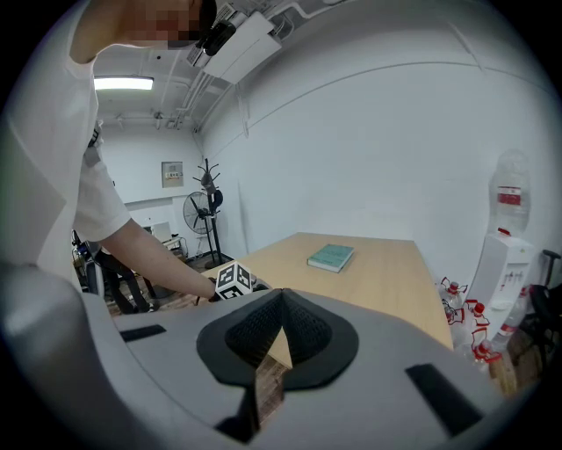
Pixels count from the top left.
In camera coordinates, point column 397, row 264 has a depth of 0.52 m.
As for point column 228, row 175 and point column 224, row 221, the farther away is point column 224, row 221.
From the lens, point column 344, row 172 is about 0.99 m away.
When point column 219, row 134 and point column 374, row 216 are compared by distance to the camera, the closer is point column 374, row 216.
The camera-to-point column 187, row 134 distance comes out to 2.43 m.
